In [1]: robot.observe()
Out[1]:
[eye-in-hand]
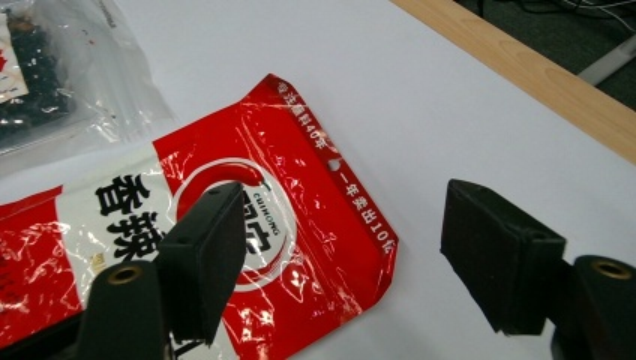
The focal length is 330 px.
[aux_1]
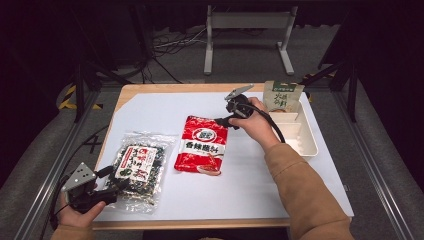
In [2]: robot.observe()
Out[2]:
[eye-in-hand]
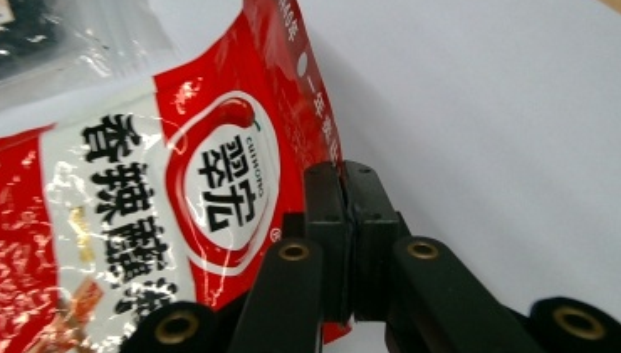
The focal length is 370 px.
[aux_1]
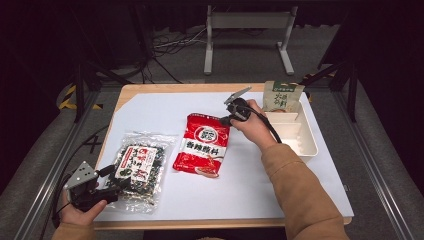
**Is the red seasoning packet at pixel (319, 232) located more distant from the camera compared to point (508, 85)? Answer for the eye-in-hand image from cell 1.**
No.

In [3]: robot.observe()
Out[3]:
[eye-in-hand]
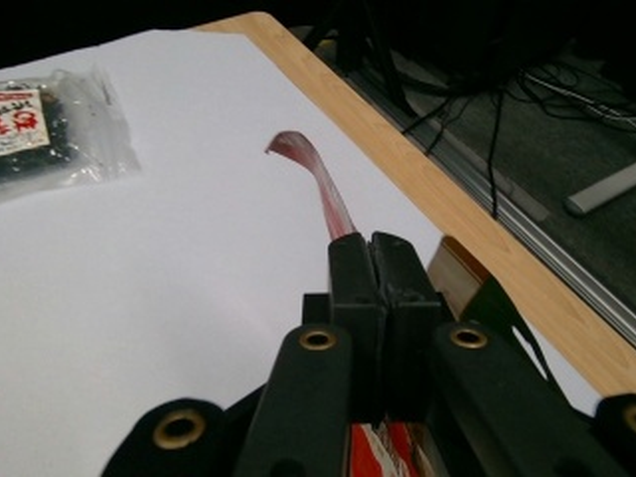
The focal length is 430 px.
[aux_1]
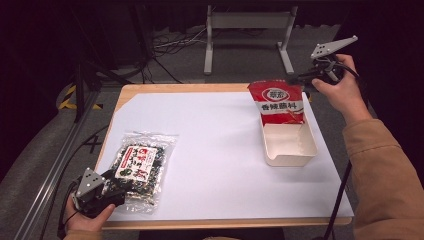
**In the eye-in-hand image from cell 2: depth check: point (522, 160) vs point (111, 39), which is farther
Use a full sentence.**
Depth comparison of point (522, 160) and point (111, 39): the farther is point (111, 39).

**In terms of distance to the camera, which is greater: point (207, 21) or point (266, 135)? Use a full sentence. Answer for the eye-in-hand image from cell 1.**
Between point (207, 21) and point (266, 135), the object deeper in the scene is point (207, 21).

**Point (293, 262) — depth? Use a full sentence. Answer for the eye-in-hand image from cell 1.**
Along the camera's viewing axis, point (293, 262) is 175 mm out.

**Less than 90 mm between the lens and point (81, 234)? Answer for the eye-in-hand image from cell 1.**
No.

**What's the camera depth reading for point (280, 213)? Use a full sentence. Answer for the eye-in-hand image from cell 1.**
The range from the camera to point (280, 213) is 188 mm.

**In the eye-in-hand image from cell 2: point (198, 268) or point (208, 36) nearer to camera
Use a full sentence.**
Comparing point (198, 268) with point (208, 36), the nearer to the camera is point (198, 268).

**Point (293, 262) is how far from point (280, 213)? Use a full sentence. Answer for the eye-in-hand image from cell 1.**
The 3D distance between point (280, 213) and point (293, 262) comes to 29 mm.

